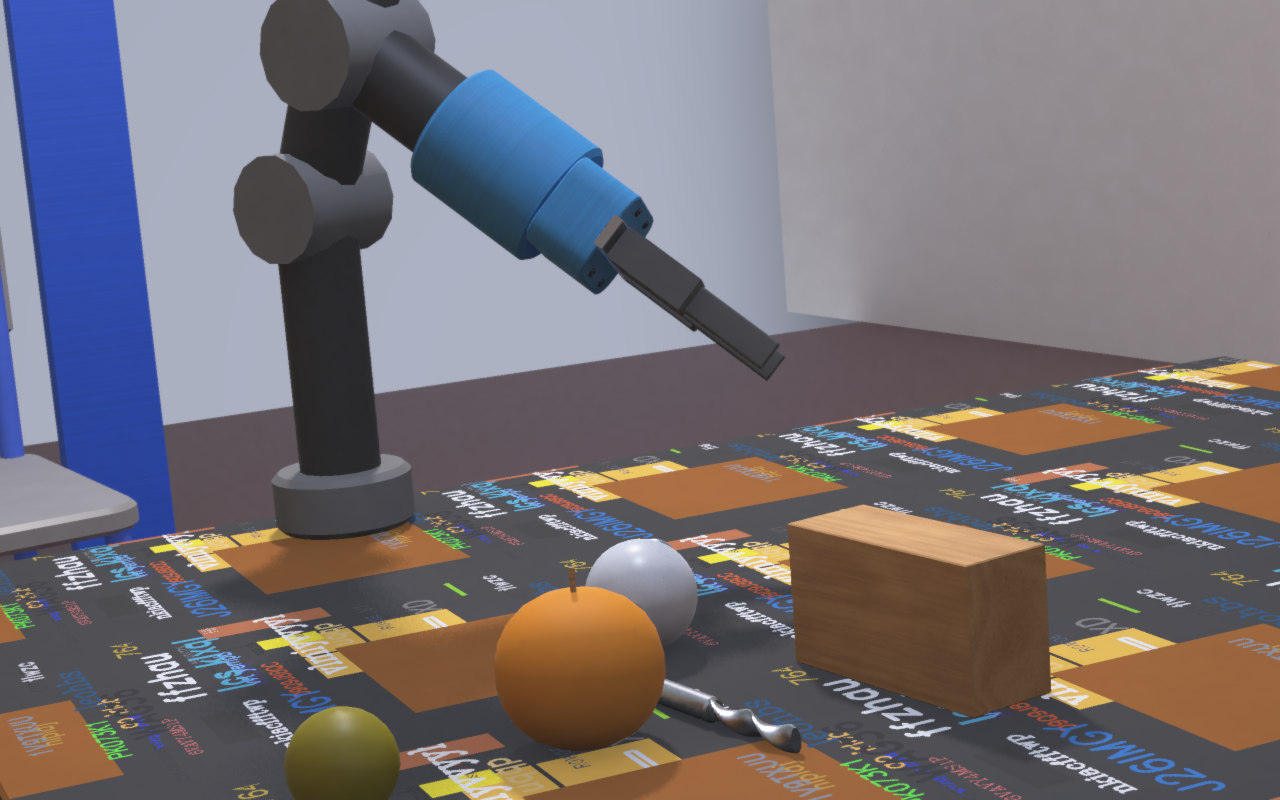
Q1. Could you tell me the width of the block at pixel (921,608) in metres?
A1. ~0.075 meters.

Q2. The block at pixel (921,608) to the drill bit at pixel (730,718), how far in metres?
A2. ~0.090 meters.

